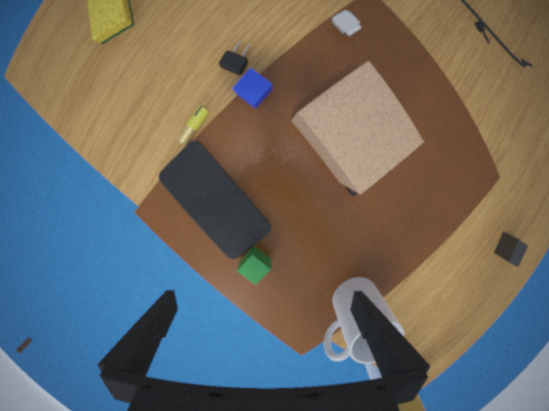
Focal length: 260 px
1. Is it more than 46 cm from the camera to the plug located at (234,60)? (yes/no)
no
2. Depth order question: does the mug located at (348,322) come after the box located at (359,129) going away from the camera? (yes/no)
yes
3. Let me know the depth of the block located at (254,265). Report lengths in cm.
approximately 30.8 cm
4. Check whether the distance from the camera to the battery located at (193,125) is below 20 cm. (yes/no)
no
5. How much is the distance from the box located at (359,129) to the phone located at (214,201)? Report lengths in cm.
approximately 18.9 cm
